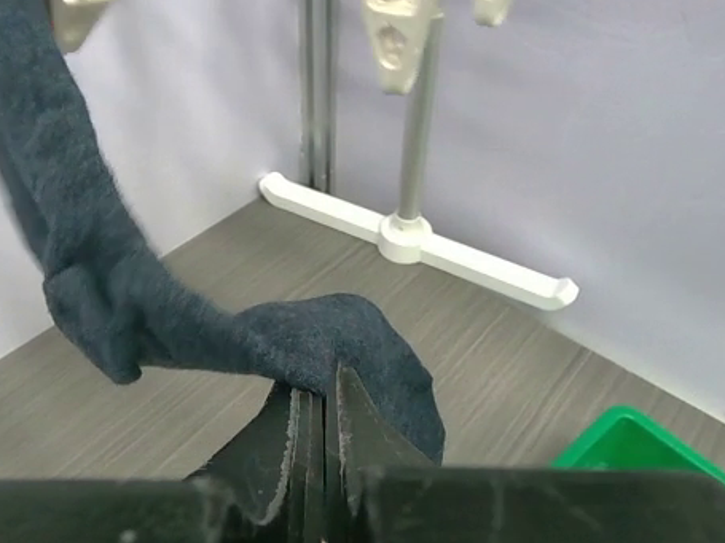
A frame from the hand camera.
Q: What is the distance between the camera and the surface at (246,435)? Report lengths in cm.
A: Estimated at 9.5 cm.
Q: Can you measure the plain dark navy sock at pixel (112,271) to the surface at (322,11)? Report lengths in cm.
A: Looks like 59.2 cm.
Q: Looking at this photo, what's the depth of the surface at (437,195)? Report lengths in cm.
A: It's 70.3 cm away.
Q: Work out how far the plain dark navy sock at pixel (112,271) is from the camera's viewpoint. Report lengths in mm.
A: The plain dark navy sock at pixel (112,271) sits about 127 mm away.
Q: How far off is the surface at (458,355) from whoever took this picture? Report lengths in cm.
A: That's 59.0 cm.
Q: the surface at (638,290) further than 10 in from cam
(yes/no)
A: yes
